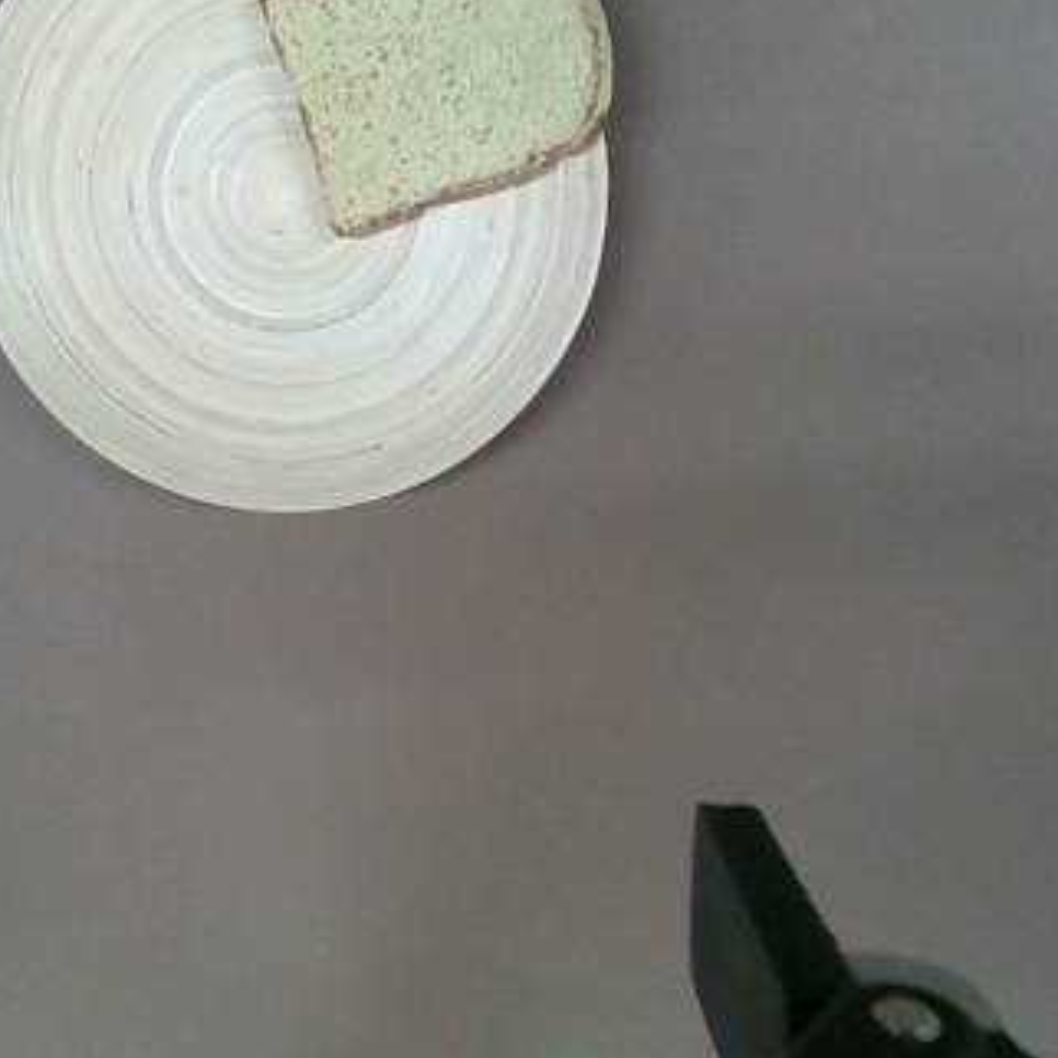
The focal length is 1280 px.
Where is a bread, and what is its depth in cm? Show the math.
Position in the image: (448, 64)
Edges: (302, 117), (604, 14)
Size in the image = sqrt((604 - 302)**2 + (117 - 14)**2) = 319 px
True size ~ 14.3 cm
Depth = focal length * true size / size in the image = 1280 * 14.3 / 319 = 57.4 cm
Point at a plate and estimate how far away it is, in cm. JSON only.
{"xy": [261, 359], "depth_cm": 61.9}
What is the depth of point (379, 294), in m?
0.612
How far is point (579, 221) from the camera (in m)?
0.574
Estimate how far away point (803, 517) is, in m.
0.629
